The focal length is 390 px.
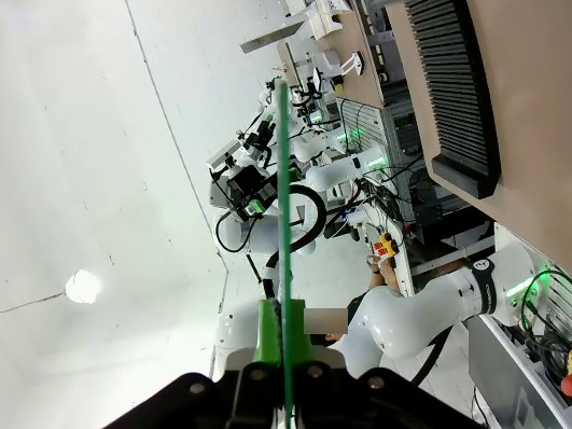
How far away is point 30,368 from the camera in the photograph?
12.985 feet

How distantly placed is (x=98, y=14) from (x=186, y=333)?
412.2cm

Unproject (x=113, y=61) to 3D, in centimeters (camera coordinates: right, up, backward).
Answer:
(-210.6, 188.6, -418.9)

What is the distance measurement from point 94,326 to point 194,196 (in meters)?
2.35

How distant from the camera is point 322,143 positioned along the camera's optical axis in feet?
8.65

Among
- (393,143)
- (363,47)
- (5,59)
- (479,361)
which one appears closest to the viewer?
(479,361)

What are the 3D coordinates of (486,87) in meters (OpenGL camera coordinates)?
(0.296, 0.185, -0.498)

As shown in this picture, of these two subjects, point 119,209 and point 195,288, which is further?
point 195,288

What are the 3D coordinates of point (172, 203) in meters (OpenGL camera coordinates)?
(-1.508, 0.152, -5.021)

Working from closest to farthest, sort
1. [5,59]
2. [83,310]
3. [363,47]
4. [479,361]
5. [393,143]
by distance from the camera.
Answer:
[479,361]
[363,47]
[393,143]
[5,59]
[83,310]

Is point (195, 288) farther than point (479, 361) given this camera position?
Yes

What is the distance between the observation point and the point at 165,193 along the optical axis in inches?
195.06

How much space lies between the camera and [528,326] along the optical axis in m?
0.73

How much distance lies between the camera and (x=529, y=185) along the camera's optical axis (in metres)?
0.47

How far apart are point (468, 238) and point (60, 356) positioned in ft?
15.83

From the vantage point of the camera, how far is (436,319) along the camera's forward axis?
739mm

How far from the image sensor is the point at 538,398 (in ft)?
2.29

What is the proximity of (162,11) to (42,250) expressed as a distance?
3.69m

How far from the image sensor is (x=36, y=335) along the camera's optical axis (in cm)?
429.3

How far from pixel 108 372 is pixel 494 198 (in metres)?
4.55

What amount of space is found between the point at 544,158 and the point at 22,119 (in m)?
5.44

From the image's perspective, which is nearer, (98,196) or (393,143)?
(393,143)

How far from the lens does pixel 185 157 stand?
481.3cm
